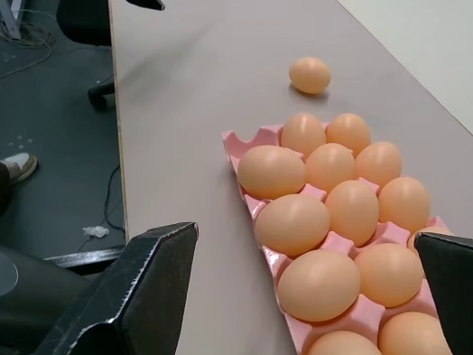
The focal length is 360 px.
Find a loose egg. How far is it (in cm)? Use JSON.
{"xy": [309, 75], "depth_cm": 38.8}
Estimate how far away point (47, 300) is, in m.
0.376
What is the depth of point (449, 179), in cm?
34.7
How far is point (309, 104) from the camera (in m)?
0.401
